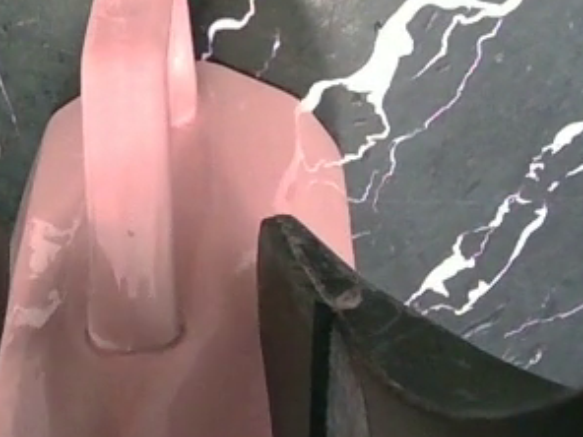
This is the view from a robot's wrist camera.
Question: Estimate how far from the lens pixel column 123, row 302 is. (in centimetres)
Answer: Around 14 centimetres.

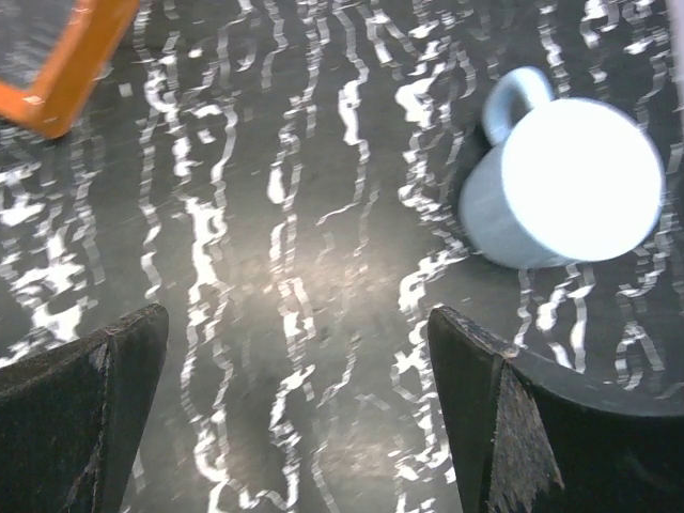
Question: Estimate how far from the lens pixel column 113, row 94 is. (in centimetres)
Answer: Around 33 centimetres.

